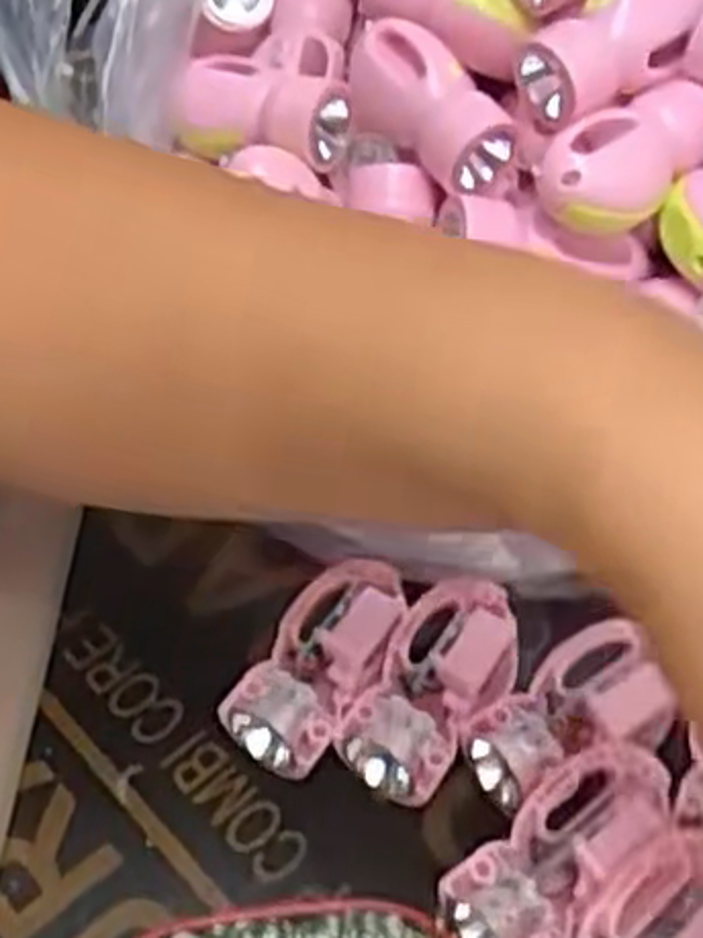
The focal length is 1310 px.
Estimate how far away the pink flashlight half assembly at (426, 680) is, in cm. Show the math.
Edges: (498, 587), (372, 791)
Real size ≈ 6.8 cm
Size in the image = √((498 - 372)² + (791 - 587)²) = 240 px
Distance = focal length · real size / size in the image = 1310 · 6.8 / 240 = 37.1 cm
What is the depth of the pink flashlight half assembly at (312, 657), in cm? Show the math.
Edges: (388, 567), (251, 759)
Real size ≈ 6.8 cm
Size in the image = √((388 - 251)² + (759 - 567)²) = 236 px
Distance = focal length · real size / size in the image = 1310 · 6.8 / 236 = 37.7 cm
